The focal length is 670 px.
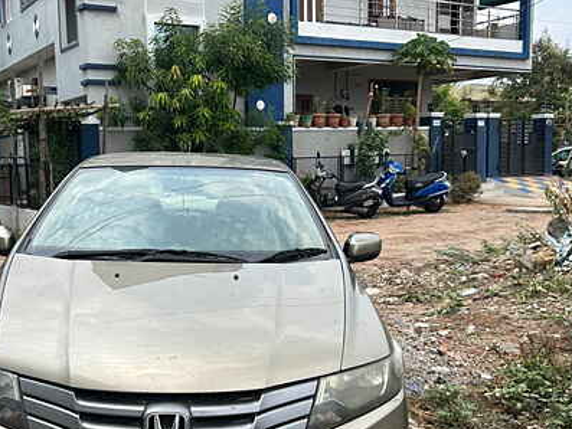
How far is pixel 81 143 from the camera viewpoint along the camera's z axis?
12.7 metres

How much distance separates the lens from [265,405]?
1886mm

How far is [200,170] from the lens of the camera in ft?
11.5

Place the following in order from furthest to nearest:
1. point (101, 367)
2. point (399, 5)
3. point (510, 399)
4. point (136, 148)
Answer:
point (399, 5) → point (136, 148) → point (510, 399) → point (101, 367)

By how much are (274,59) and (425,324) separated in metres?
9.90

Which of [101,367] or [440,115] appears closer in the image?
[101,367]

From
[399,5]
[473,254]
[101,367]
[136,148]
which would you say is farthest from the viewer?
[399,5]

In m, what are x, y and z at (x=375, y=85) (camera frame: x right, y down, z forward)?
(2.74, -4.00, 21.52)

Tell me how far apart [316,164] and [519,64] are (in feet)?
31.2

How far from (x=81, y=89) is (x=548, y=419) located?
1284cm

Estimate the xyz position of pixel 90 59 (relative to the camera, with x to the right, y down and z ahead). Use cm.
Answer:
(-411, -325, 1390)

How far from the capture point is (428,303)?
6539 mm

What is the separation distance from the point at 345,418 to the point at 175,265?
1.00 m

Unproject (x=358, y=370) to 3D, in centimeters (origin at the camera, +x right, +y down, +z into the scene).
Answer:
(22, 49, 211)

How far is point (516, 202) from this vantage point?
17.5 m

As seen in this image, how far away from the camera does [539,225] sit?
1287 cm

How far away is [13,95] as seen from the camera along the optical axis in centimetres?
2056

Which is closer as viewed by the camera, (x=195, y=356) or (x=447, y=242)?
(x=195, y=356)

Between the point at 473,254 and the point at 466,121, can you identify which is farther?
the point at 466,121

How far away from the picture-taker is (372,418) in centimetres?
204

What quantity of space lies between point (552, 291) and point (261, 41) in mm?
9502

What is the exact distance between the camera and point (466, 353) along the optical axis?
16.2ft

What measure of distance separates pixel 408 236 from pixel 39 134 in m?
6.84
